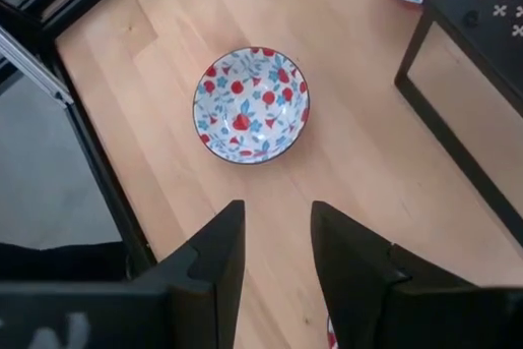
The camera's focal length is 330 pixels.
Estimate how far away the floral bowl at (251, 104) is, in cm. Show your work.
Physical span ≈ 12.0 cm
Edge pixels: (251, 47), (251, 163)
Span in the image = 163 - 47 = 116 px
Distance from the camera = focal length × physical span / span in the image = 330 × 12.0 / 116 = 34.1 cm
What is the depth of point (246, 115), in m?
0.377
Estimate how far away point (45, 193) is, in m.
1.483
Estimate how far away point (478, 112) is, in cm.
32.1
